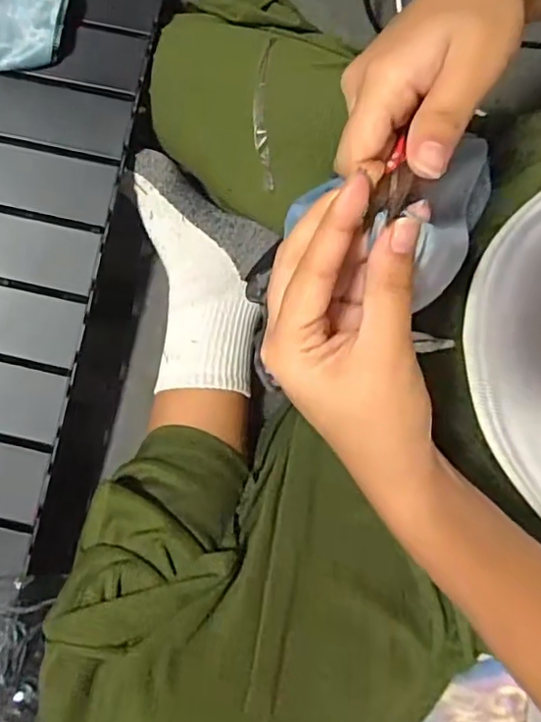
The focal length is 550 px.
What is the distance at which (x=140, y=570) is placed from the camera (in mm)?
369

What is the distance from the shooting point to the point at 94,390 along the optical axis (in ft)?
2.61

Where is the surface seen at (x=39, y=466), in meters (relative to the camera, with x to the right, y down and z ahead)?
(-0.182, 0.074, 0.420)

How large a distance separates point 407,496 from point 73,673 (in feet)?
0.72

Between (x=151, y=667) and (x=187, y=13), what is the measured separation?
494mm

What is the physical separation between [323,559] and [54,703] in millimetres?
176

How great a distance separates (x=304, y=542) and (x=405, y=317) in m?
0.21

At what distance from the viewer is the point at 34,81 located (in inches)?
15.47

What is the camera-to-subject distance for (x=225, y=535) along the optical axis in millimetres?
396

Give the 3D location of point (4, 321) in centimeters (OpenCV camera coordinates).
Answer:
(-21.7, -3.5, 41.0)

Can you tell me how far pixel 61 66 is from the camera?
0.39 meters

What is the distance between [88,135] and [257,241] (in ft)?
0.56

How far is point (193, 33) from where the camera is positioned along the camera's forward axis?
0.44m

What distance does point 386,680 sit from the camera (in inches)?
16.29

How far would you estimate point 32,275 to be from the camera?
1.353 feet

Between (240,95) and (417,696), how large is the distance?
1.501ft

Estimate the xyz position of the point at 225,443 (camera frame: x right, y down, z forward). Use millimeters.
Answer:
(-41, 51, 432)

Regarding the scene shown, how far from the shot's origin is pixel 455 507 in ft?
0.91
